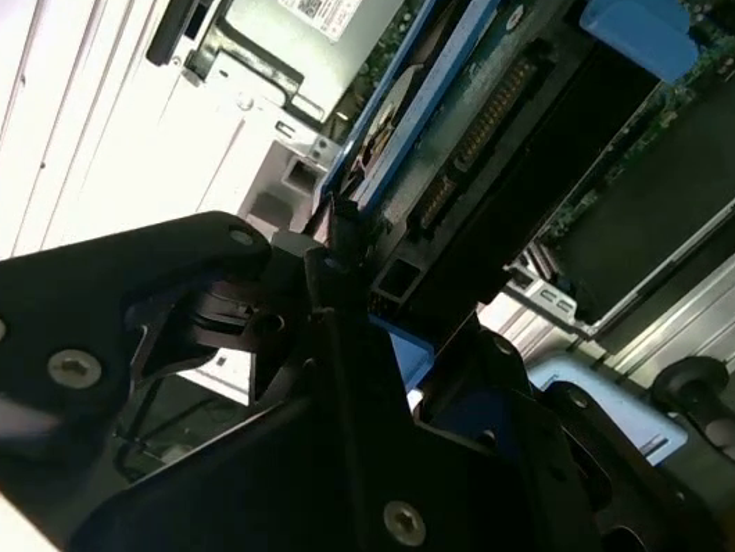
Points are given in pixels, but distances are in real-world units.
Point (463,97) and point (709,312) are 58.7 cm apart.
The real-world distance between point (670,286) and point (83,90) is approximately 49.0 cm.
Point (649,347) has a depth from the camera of 61.2 cm.
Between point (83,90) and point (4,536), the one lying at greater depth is point (83,90).
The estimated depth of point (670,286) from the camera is 36.6 cm.
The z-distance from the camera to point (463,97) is 11.7 cm.
